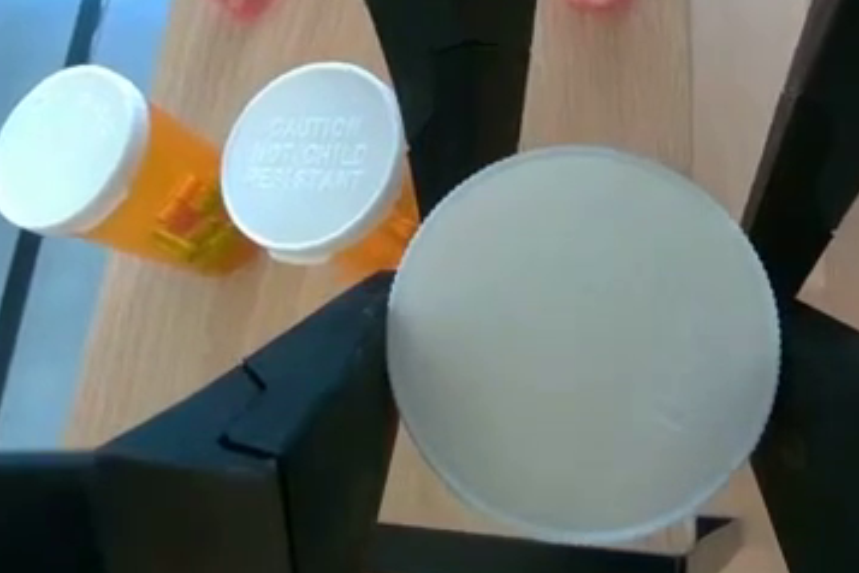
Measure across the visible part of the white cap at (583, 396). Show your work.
Real span ~ 5.0 cm
Edges: (583, 148), (583, 542)
Apparent span = 542 - 148 = 394 px
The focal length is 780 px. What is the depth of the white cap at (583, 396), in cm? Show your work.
Depth = focal length * real span / apparent span = 780 * 5.0 / 394 = 9.9 cm
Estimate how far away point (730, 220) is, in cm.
10.1
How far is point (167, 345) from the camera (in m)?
0.25
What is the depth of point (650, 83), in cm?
23.3
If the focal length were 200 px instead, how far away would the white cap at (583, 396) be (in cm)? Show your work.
Depth = focal length * real span / apparent span = 200 * 5.0 / 394 = 2.5 cm
